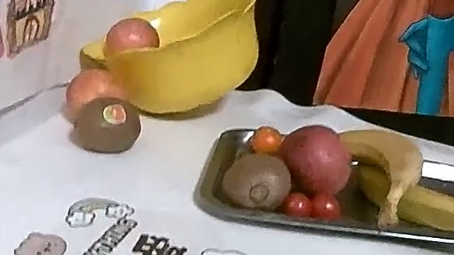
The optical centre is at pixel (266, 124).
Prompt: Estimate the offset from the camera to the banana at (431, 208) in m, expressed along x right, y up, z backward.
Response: [0.148, -0.066, -0.499]

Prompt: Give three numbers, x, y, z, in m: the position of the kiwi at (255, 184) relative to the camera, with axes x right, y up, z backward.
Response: [-0.009, -0.040, -0.468]

